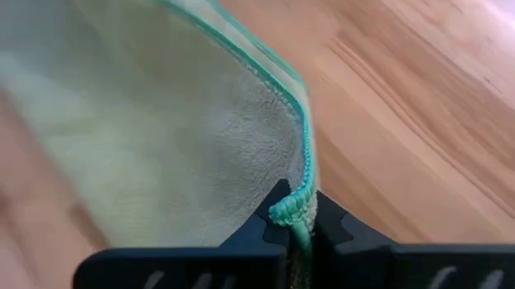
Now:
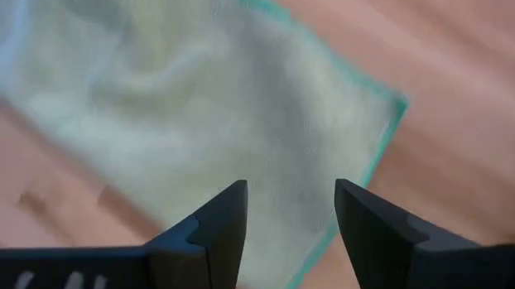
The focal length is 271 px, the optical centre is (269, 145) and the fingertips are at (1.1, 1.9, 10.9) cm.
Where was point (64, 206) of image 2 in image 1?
[30, 208]
